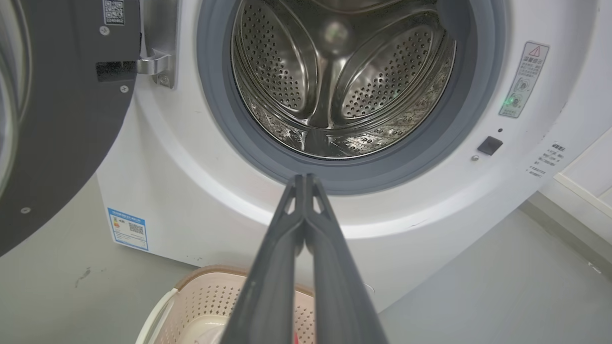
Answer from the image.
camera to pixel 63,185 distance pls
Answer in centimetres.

~25.3 cm.

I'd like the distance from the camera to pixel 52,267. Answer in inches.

~18.2 in.

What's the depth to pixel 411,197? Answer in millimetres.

~381 mm.

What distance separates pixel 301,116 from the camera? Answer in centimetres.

~73.8 cm.

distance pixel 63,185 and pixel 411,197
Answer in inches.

~17.3 in.

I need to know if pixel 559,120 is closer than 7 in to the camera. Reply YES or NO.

NO.

